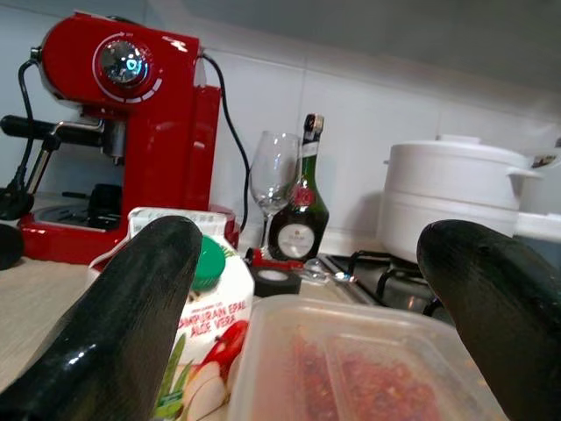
For the surface at (401,280) and the surface at (117,78), whose distance to the camera is larger?
=> surface at (401,280)
Which of the surface at (520,189) and the surface at (213,384) is the camera farther from?
=> surface at (520,189)
Check if the surface at (424,406) is closer to camera than the surface at (228,327).
=> yes
